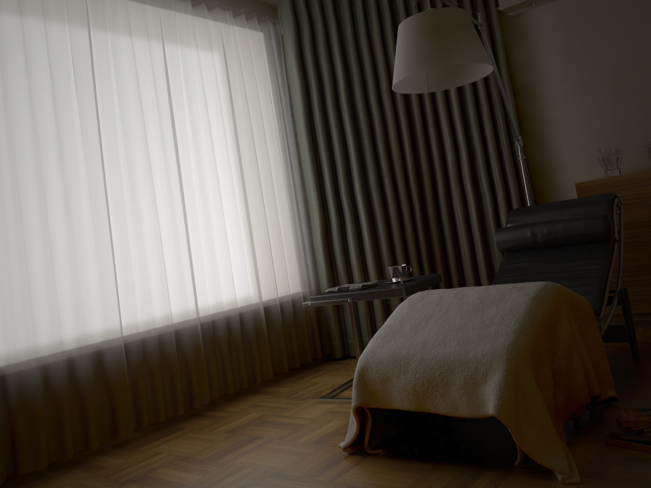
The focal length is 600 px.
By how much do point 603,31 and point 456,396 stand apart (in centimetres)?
304

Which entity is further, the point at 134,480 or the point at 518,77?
the point at 518,77

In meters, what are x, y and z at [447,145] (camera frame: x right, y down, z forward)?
(0.83, -0.67, 4.05)

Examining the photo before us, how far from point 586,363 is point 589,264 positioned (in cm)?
83

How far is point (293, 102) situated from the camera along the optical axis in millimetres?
3973

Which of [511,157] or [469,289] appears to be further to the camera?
[511,157]

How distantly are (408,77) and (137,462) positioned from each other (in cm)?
206

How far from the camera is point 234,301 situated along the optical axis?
3.41 meters

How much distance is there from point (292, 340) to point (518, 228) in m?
1.51

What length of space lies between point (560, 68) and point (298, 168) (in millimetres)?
1932

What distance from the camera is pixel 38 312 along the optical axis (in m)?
2.62

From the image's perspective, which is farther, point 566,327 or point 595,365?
point 595,365

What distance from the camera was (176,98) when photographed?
3.27 meters

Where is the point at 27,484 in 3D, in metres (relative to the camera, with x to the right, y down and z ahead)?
(-1.20, 0.96, 2.51)

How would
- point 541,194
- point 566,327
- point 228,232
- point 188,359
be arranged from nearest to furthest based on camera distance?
point 566,327, point 188,359, point 228,232, point 541,194

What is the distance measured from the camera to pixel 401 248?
3956 mm

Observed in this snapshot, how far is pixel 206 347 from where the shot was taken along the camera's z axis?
328cm

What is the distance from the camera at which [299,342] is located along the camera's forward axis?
384 centimetres

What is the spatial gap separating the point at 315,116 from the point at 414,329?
2108 mm

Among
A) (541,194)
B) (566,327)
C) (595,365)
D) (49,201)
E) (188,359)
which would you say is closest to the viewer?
(566,327)

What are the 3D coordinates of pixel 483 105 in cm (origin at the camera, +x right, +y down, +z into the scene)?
(108, -95, 405)

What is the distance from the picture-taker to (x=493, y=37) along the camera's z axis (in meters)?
4.09

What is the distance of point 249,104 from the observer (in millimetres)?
3718
